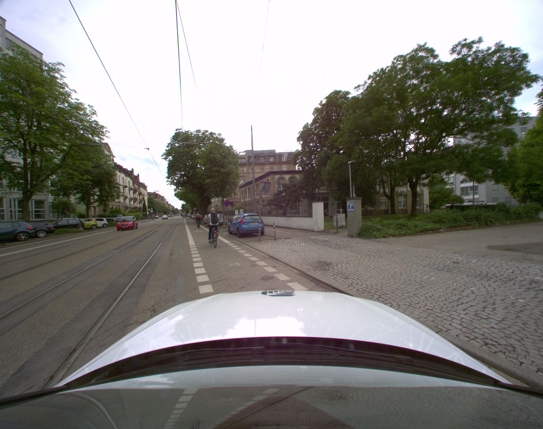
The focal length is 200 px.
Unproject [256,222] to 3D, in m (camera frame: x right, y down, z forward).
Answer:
(-1.12, 0.53, 12.42)

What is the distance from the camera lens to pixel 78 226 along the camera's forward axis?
21.7 meters

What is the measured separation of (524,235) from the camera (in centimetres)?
896

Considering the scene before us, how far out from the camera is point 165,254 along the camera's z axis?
7.47m

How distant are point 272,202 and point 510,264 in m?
23.2

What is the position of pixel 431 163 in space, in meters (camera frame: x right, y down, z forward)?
(9.95, -3.12, 12.93)

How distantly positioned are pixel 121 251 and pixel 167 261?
12.0 feet

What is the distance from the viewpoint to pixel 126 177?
238 feet

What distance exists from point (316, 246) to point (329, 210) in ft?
79.6

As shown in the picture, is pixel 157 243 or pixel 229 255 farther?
pixel 157 243

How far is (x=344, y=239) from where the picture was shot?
9.34 meters

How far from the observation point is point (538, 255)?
535 cm

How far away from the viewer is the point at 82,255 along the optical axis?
7853 millimetres

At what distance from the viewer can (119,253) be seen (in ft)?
26.2

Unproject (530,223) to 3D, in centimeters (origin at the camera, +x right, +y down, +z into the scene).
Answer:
(1714, 69, 1365)

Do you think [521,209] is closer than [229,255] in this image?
No

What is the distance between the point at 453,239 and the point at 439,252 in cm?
318

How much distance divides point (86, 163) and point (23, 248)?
16.4 metres

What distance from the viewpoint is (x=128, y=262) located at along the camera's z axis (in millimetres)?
6367

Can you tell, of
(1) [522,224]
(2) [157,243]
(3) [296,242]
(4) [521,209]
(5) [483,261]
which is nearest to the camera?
(5) [483,261]

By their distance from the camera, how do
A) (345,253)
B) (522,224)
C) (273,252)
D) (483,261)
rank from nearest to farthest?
(483,261)
(345,253)
(273,252)
(522,224)

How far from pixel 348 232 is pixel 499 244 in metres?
5.27

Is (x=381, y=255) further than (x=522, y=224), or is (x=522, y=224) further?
(x=522, y=224)
